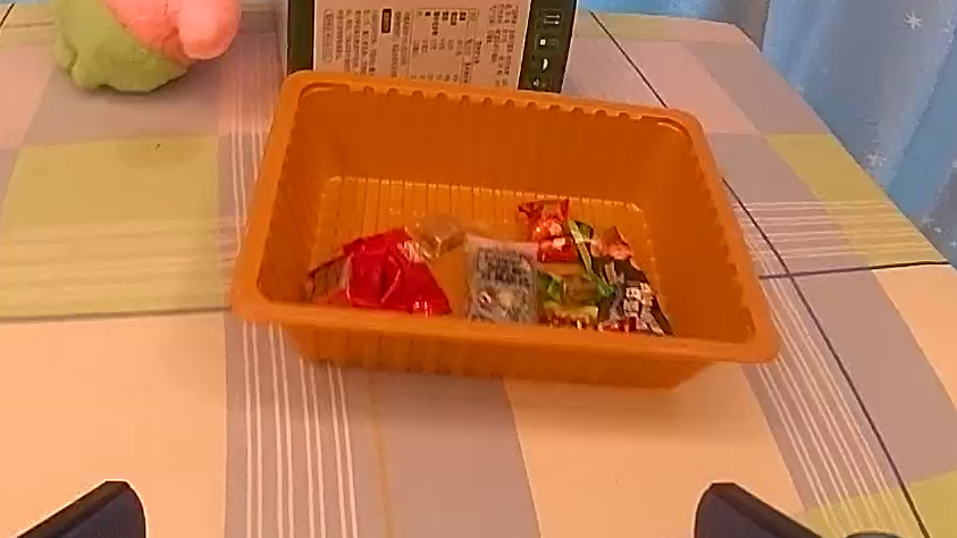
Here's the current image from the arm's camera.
[request] Is the orange tray near x=359, y=158 too wide to fit in the gripper, which opens to 0.2 m?
[reply] yes
[request] What camera-frame translation would place the green box near x=472, y=3 exactly where the orange tray near x=359, y=158 is (left/right, up/down, forward/back)? Use m.
[reply] left by 0.076 m / down by 0.111 m / back by 0.012 m
